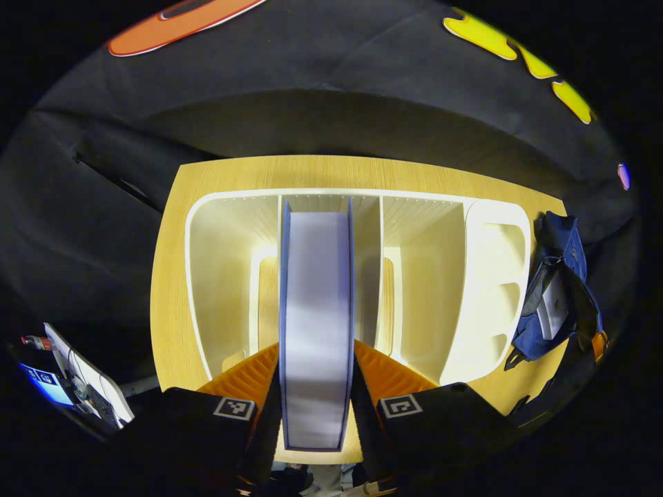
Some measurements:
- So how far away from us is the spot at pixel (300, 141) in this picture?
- It's 308 millimeters away.
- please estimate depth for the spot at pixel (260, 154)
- It's 342 millimeters away.
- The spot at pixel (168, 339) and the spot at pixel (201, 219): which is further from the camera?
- It's the spot at pixel (168, 339).
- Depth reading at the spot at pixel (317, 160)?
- I'd estimate 352 millimeters.
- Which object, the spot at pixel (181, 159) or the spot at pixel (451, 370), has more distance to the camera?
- The spot at pixel (181, 159).
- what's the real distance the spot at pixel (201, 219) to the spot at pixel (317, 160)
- Roughly 254 millimeters in a straight line.
